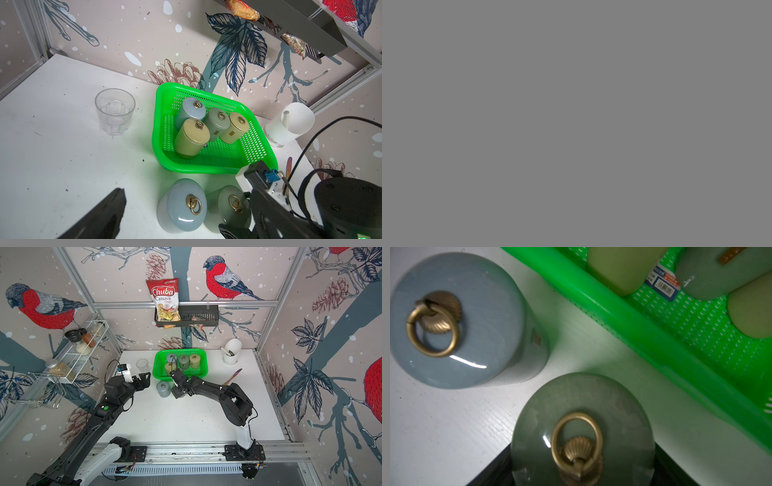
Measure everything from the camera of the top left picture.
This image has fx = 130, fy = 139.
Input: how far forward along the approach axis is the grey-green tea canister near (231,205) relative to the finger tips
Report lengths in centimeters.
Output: 9.6 centimeters.
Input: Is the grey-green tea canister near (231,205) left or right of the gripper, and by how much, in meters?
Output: 0.083 meters to the right.
